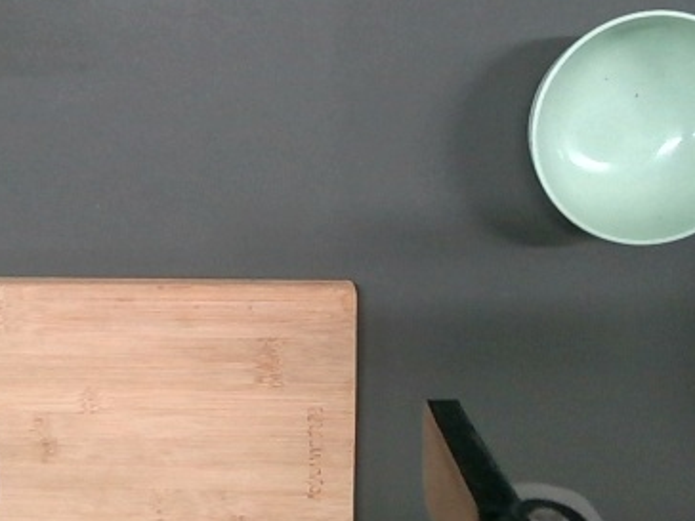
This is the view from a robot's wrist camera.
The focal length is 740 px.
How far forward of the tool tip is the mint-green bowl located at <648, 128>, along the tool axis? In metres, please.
0.30 m
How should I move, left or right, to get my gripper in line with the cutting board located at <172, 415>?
Left
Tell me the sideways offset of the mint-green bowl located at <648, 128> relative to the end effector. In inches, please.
Right by 10 in
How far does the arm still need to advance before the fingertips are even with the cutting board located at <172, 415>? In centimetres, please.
33 cm
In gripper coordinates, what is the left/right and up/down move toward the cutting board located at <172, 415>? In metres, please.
Left by 0.05 m / down by 0.13 m
